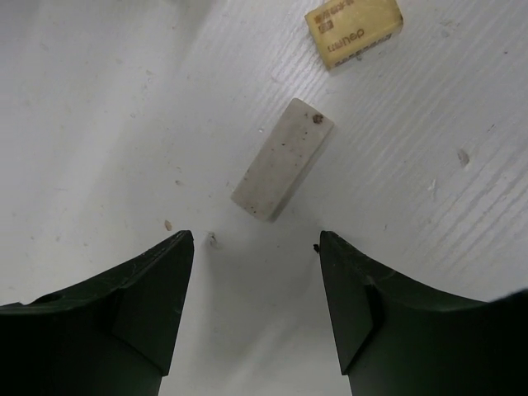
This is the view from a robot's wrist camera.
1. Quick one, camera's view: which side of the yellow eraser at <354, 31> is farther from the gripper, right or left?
right
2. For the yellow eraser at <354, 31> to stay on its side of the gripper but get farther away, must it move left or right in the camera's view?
right
